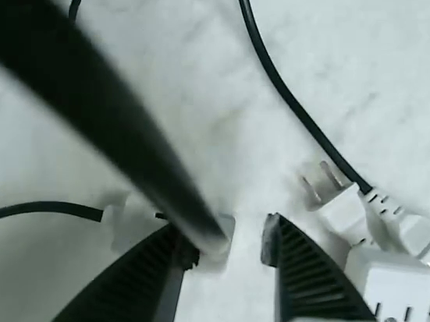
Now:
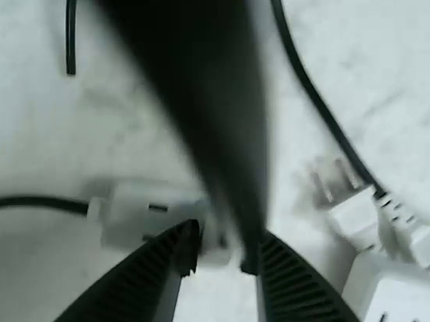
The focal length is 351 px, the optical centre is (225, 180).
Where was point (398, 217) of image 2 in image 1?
[385, 210]
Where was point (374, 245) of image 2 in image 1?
[365, 238]
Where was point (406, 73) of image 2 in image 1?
[378, 77]
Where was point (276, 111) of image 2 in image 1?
[261, 124]
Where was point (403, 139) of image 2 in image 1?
[382, 137]
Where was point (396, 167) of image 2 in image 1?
[379, 164]
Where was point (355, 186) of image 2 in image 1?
[342, 184]
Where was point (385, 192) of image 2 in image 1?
[371, 187]
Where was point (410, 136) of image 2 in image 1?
[389, 134]
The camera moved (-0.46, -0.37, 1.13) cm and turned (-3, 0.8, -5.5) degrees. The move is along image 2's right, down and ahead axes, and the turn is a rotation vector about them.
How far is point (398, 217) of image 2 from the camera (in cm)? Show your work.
In image 1: (385, 210)
Lens distortion: small
Without the rotation = (385, 210) rotated by (3, -0.8, 5.5) degrees = (376, 206)
Shift in x = 376 - 398 = -22 px
Pixels from centre = 376 - 225 = 151 px
Depth = (focal length * move right - pixels from centre * move ahead) / shift = (351 * (-0.46) - 151 * 1.13) / (-22) = (-161.46 - 170.63) / (-22) = -332.09 / (-22) = 15.1 cm
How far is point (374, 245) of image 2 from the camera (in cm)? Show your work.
In image 1: (365, 238)
Lens distortion: small
Without the rotation = (365, 238) rotated by (3, -0.8, 5.5) degrees = (353, 232)
Shift in x = 353 - 374 = -21 px
Pixels from centre = 353 - 225 = 128 px
Depth = (focal length * move right - pixels from centre * move ahead) / shift = (351 * (-0.46) - 128 * 1.13) / (-21) = (-161.46 - 144.64) / (-21) = -306.1 / (-21) = 14.6 cm
